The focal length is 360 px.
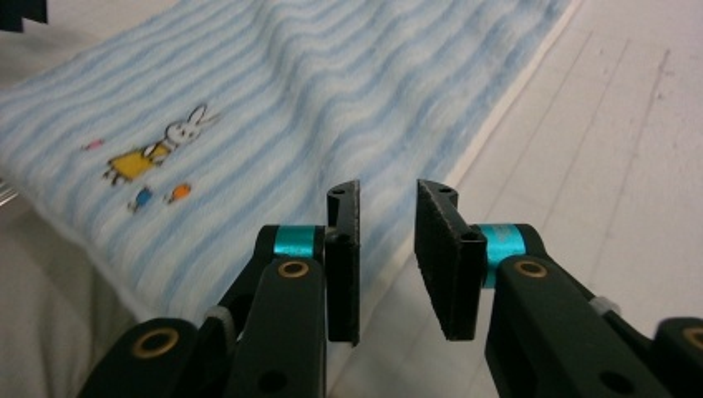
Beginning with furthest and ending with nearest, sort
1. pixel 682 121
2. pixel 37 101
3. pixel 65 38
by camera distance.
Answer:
pixel 65 38
pixel 37 101
pixel 682 121

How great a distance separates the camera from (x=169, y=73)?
0.217 m

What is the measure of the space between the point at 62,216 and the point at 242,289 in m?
0.136

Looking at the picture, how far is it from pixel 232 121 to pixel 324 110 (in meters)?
0.047

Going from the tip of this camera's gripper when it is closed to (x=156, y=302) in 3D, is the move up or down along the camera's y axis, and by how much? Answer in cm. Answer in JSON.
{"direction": "down", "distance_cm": 2.7}

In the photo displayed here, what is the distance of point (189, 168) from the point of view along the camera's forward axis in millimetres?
166

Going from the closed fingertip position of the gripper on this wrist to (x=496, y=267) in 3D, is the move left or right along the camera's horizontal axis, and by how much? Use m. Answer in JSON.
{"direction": "right", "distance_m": 0.021}

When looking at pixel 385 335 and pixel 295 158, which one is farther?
pixel 295 158

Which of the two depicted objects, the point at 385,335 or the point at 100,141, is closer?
the point at 385,335

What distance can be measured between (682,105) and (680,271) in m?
0.096

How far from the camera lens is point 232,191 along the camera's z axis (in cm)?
15.6

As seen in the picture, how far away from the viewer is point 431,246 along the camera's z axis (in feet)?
0.281

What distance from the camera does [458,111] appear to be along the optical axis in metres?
0.178

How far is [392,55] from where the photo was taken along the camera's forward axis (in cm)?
21.0

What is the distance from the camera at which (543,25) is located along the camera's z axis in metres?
0.223

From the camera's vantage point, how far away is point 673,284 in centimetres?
11.8

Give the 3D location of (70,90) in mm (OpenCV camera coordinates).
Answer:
(-164, -63, 210)

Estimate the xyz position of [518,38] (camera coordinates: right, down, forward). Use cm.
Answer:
(10.0, -9.6, 21.5)

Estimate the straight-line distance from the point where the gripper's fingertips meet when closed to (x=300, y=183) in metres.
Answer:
0.055

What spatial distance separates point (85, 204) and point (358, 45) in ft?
0.545

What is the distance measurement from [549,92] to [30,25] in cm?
36.6

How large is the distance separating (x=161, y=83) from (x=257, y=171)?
10.1cm

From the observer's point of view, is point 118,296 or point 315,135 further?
point 315,135

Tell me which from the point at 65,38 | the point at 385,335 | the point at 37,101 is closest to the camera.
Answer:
the point at 385,335

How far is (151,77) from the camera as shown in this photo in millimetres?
216

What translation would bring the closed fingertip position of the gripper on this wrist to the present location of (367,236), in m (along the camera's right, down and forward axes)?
(-0.003, 0.008, 0.025)

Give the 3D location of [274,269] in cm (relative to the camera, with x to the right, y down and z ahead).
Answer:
(-1.4, 1.3, 6.6)
